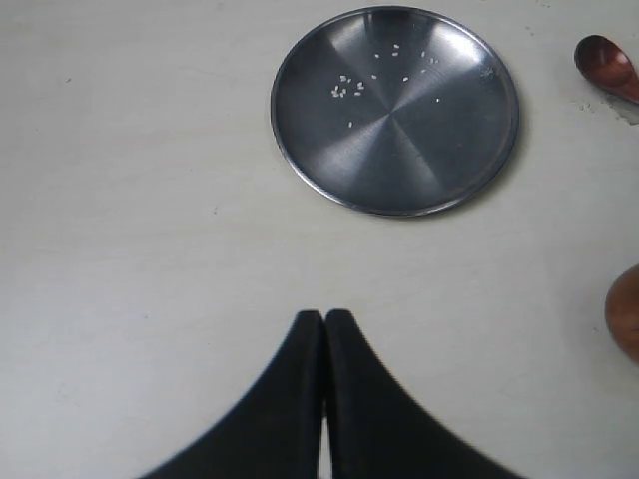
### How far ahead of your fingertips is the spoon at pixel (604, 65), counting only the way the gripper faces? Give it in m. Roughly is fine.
0.35 m.

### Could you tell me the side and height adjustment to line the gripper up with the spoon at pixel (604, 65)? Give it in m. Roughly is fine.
0.25 m to the right; 0.04 m up.

